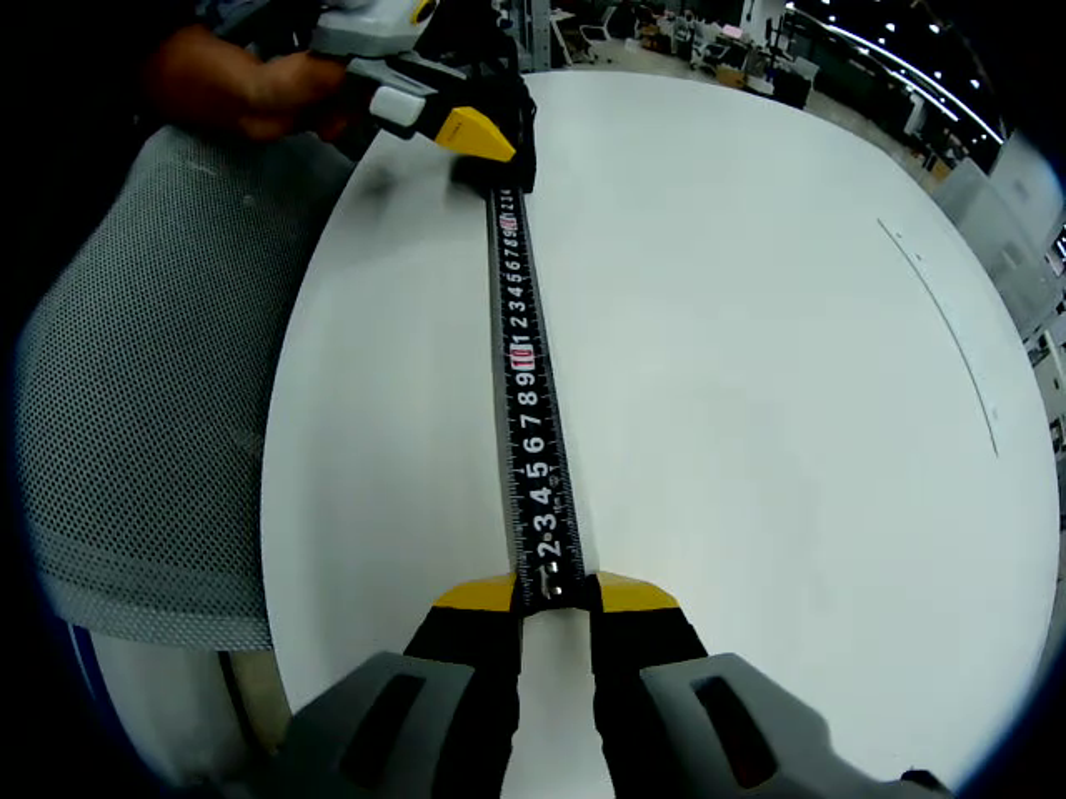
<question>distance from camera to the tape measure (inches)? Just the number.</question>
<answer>4.8</answer>
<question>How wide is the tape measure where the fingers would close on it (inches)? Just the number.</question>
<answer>0.9</answer>
